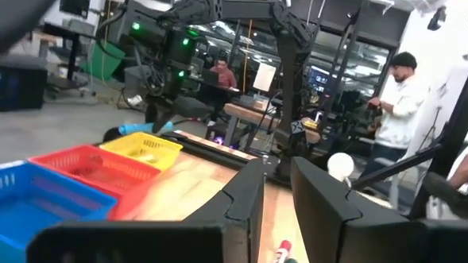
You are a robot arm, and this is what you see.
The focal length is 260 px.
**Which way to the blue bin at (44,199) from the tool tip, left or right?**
Left

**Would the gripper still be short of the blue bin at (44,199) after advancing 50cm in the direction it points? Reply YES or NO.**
NO

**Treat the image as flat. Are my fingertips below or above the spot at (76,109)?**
Below

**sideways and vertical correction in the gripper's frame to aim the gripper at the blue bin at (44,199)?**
Left: 29.9cm / down: 15.7cm

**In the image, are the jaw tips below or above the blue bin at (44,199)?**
Above

